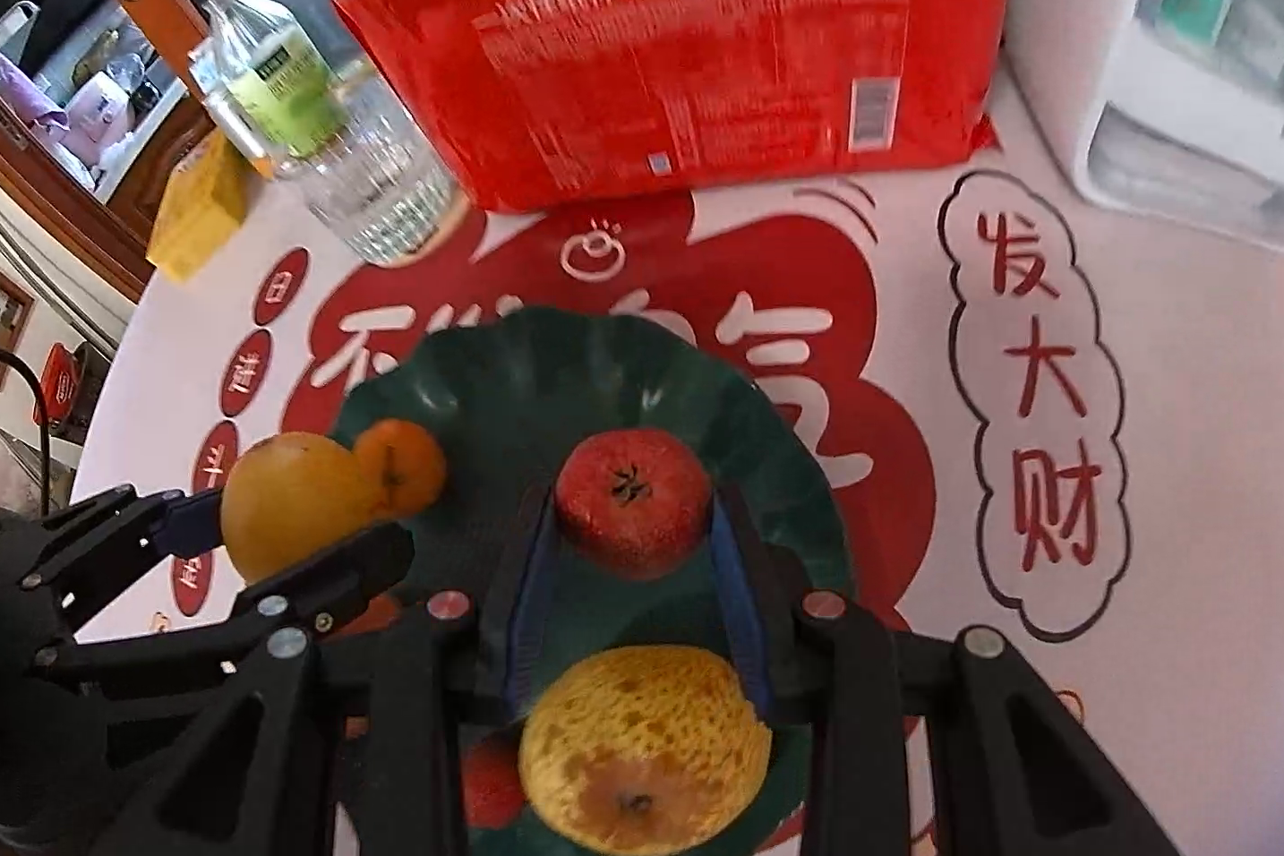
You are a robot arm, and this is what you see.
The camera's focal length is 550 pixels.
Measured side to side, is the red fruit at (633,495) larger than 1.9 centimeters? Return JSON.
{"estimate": true}
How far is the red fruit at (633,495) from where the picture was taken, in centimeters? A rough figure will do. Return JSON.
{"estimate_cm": 11}
